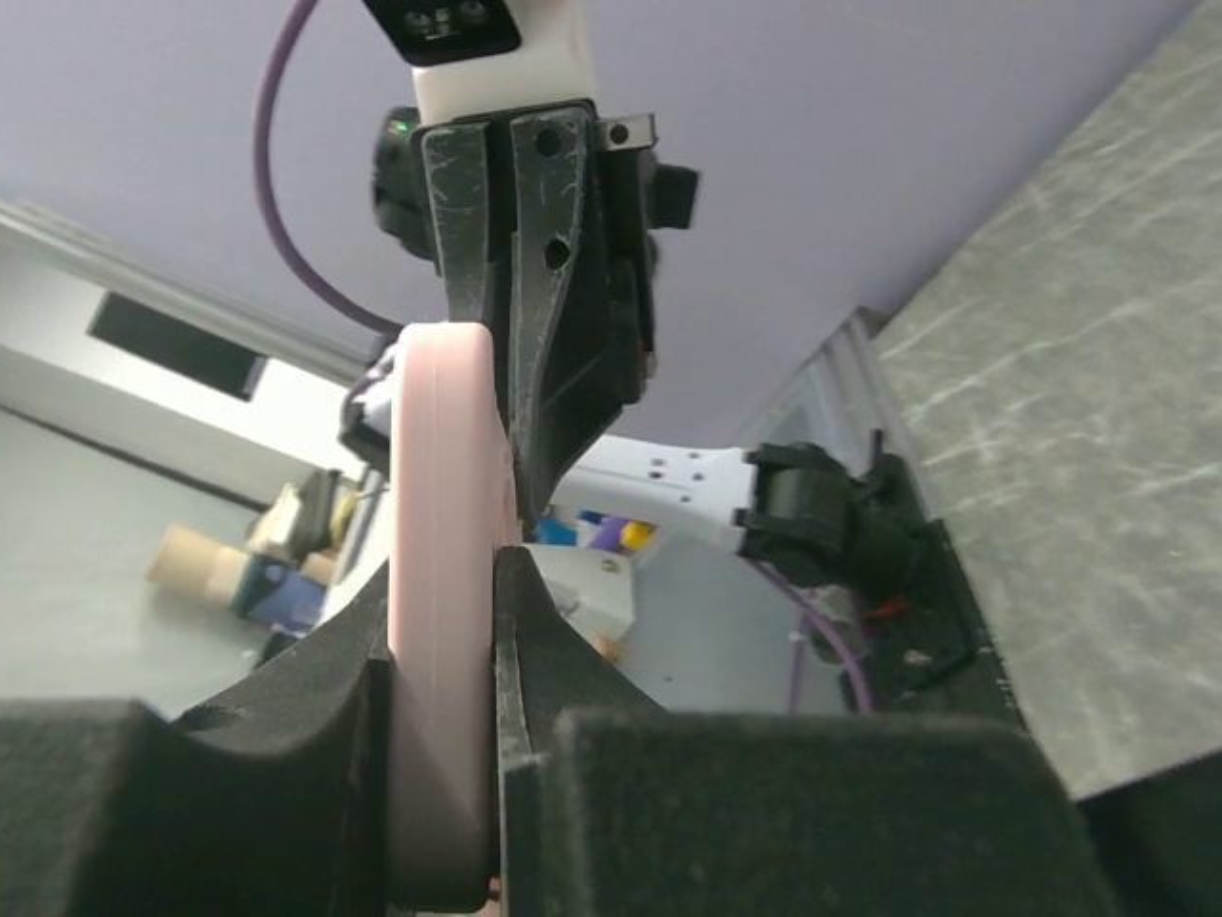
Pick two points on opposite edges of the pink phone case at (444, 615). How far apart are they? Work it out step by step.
True size ≈ 1.2 cm
Edge pixels: (388, 614), (491, 616)
Size in the image = √((491 - 388)² + (616 - 614)²) = 103 px
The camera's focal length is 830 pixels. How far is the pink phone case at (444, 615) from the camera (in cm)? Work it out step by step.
Distance = focal length · true size / size in the image = 830 · 1.2 / 103 = 9.7 cm
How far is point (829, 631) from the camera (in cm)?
63.3
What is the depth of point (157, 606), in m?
3.093
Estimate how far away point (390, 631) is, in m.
0.097
